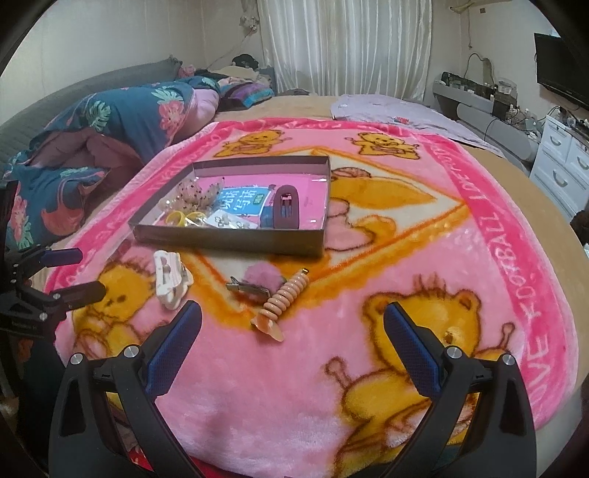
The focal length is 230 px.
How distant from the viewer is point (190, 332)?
0.315ft

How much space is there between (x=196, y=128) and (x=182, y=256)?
2.591ft

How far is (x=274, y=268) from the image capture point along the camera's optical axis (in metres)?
0.22

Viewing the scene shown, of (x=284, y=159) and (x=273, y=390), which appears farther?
(x=284, y=159)

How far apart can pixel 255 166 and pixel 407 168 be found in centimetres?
32.8

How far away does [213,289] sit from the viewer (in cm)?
23.3

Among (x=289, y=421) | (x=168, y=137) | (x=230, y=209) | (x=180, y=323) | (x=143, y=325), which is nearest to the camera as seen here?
(x=180, y=323)

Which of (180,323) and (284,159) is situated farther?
(284,159)

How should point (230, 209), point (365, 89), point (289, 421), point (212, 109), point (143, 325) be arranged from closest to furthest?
point (289, 421)
point (143, 325)
point (230, 209)
point (212, 109)
point (365, 89)

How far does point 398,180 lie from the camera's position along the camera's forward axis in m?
0.40

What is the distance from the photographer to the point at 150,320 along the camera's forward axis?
199 mm

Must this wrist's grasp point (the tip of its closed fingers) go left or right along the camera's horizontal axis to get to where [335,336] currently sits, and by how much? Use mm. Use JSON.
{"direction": "right", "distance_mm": 38}

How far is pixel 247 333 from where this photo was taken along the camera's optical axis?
0.19m

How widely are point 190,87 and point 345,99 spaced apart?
988mm

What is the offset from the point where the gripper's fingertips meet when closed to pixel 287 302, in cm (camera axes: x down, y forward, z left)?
(1.9, 7.4, 0.6)

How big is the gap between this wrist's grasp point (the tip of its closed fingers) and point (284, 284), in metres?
0.09

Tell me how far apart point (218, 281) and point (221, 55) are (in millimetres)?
2993

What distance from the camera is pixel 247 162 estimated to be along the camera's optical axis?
1.434 ft

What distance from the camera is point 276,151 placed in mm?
533

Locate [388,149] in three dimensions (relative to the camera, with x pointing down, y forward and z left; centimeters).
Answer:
(-24.6, 52.8, -25.5)

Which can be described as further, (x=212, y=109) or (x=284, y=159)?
(x=212, y=109)

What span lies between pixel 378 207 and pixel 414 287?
0.15m

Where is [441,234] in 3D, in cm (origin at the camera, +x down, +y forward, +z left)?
(-1.1, 27.9, -21.9)

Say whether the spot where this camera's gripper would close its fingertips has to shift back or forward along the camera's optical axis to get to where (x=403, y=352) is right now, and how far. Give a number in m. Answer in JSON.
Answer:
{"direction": "back", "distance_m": 0.046}

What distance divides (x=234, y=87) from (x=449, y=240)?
150.9cm

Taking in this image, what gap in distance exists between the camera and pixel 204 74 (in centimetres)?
161.6

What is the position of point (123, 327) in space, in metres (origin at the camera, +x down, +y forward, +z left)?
(0.099, 0.192, 0.193)
